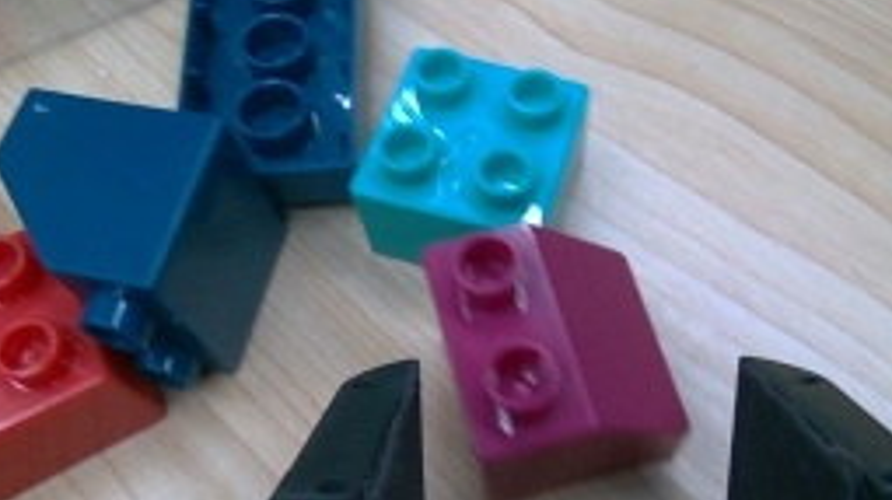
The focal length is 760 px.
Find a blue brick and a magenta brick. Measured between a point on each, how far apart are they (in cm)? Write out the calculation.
Blue brick: pixel (148, 215), depth ~ 10.4 cm
Magenta brick: pixel (571, 407), depth ~ 9.9 cm
Difference in the image plane ~ 6.3 cm
Depth difference = 10.4 - 9.9 = 0.5 cm
Distance = sqrt(difference in the image plane**2 + depth difference**2) = sqrt(6.3**2 + 0.5**2) = 6.3 cm
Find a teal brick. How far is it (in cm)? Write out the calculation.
Position in the image: (470, 166)
Opposite edges: (373, 142), (564, 185)
Span in pixels = sqrt((564 - 373)**2 + (185 - 142)**2) = 196 px
True span ~ 3.0 cm
Distance from the camera = focal length * true span / span in pixels = 760 * 3.0 / 196 = 11.6 cm
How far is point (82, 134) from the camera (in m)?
0.109
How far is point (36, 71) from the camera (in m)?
0.153
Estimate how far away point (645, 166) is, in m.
0.143
